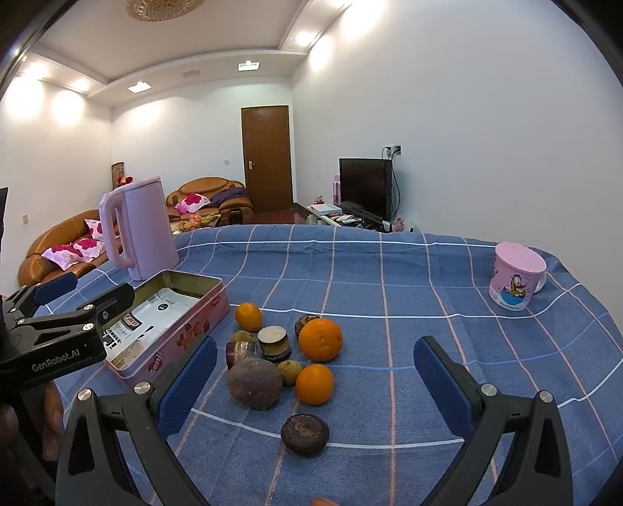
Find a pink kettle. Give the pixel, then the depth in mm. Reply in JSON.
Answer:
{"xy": [136, 230], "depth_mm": 397}

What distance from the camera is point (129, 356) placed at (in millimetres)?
232

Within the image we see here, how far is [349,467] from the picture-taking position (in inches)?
5.35

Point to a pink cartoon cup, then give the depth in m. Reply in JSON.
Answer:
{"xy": [516, 280], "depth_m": 0.267}

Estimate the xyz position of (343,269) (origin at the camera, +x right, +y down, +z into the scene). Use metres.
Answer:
(0.052, 0.004, 0.427)

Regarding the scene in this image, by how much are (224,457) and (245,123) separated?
4.57 m

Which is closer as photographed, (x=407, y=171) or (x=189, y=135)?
(x=407, y=171)

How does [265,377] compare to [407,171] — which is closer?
[265,377]

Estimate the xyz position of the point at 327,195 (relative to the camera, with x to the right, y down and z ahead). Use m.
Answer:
(0.170, -0.934, 2.979)

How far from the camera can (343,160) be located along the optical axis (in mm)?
2013

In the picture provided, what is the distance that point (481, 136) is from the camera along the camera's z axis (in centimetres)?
83.5

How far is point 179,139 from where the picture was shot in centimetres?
329.6

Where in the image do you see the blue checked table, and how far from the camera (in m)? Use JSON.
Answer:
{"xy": [389, 273], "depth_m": 0.410}

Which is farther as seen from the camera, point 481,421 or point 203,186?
point 203,186

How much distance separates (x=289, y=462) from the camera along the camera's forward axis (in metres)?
0.14

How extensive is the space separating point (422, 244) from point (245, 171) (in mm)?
4178

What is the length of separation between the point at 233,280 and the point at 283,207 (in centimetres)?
423.1

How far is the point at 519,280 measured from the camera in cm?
26.4

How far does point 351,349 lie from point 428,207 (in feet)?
4.54

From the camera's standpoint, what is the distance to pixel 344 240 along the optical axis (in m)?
0.45
